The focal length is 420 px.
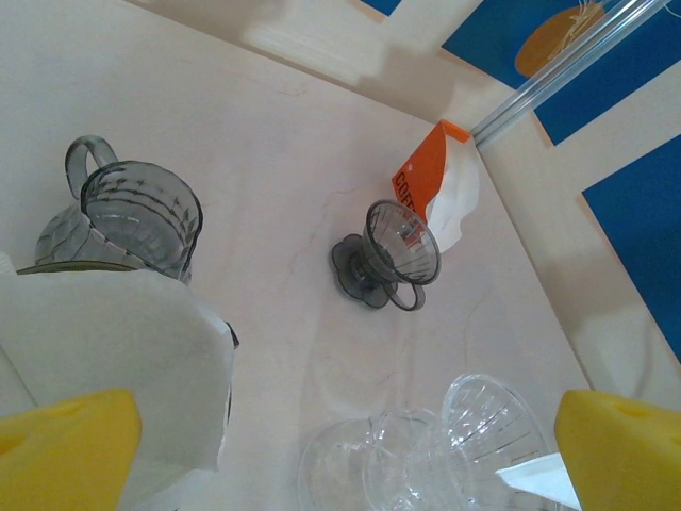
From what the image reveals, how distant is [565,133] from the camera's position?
82.0cm

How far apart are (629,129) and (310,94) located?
0.57 meters

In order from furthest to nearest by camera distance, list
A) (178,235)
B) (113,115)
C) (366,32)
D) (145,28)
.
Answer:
(366,32) > (145,28) > (113,115) > (178,235)

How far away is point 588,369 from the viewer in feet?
2.49

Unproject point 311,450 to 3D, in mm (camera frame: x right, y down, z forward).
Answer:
(-26, 170, 362)

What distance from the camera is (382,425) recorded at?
418 millimetres

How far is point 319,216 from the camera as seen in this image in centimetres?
51.3

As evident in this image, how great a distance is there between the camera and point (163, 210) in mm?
318

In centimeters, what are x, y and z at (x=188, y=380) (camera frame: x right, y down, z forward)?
(-6.6, 5.4, 17.9)

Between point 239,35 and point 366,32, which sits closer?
point 239,35

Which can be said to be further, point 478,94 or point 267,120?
point 478,94

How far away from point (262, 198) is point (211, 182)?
0.06m

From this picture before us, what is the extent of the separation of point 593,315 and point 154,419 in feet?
2.62

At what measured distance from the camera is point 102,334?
171 millimetres

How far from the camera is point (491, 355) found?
0.59 meters

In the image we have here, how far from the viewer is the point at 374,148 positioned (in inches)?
26.08

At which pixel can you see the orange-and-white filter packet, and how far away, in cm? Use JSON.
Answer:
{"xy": [438, 192], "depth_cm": 54.5}

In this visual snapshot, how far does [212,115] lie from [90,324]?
0.38 metres
